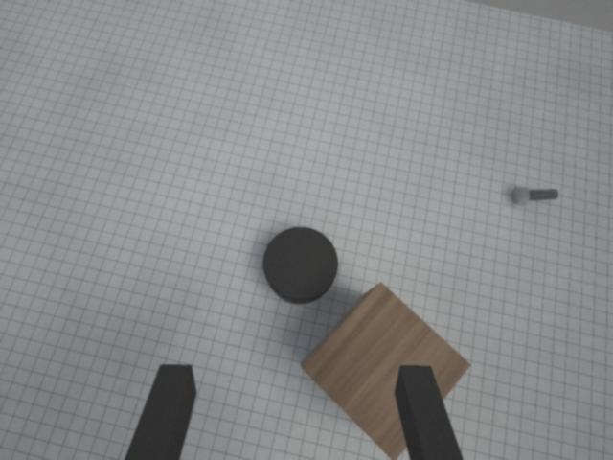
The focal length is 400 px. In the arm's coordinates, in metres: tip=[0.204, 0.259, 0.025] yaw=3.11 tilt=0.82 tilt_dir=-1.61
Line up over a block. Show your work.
Block: at (375, 360)
Going straight down, the gripper lands at: (295, 362)
Error right in the image ≈ 0.039 m
Error up in the image ≈ 0.003 m
Image right, in the arm's axes = (cos(yaw), sin(yaw)) = (cos(3.11), sin(3.11)) = (-1.000, 0.032)
Image up, in the arm's axes = (-sin(yaw), cos(yaw)) = (-0.032, -1.000)
Move = error right · image right + error up · image up = 0.039 · (-1.000, 0.032) + 0.003 · (-0.032, -1.000) = (-0.039, -0.002) m
Target = tip + move = (0.204, 0.259) + (-0.039, -0.002) = (0.165, 0.257) m
Distance to move = √((-0.039)² + (-0.002)²) = 0.039 m
Lined up before the move (within 0.02 m)? 0.039 ≥ 0.02, so no
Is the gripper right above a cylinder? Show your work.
Cylinder: at (300, 264)
Going straight down, the gripper lands at: (295, 362)
Error right in the image ≈ 0.002 m
Error up in the image ≈ 0.057 m
Image right, in the arm's axes = (cos(yaw), sin(yaw)) = (cos(3.11), sin(3.11)) = (-1.000, 0.032)
Image up, in the arm's axes = (-sin(yaw), cos(yaw)) = (-0.032, -1.000)
Move = error right · image right + error up · image up = 0.002 · (-1.000, 0.032) + 0.057 · (-0.032, -1.000) = (-0.004, -0.057) m
Target = tip + move = (0.204, 0.259) + (-0.004, -0.057) = (0.200, 0.202) m
Distance to move = √((-0.004)² + (-0.057)²) = 0.057 m
Lined up (within 0.02 m)? 0.057 ≥ 0.02, so no
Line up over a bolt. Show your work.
Bolt: at (532, 195)
Going straight down, the gripper lands at: (295, 362)
Error right in the image ≈ 0.161 m
Error up in the image ≈ 0.110 m
Image right, in the arm's axes = (cos(yaw), sin(yaw)) = (cos(3.11), sin(3.11)) = (-1.000, 0.032)
Image up, in the arm's axes = (-sin(yaw), cos(yaw)) = (-0.032, -1.000)
Move = error right · image right + error up · image up = 0.161 · (-1.000, 0.032) + 0.110 · (-0.032, -1.000) = (-0.165, -0.105) m
Target = tip + move = (0.204, 0.259) + (-0.165, -0.105) = (0.039, 0.154) m
Distance to move = √((-0.165)² + (-0.105)²) = 0.196 m
Lined up before the move (within 0.02 m)? 0.196 ≥ 0.02, so no
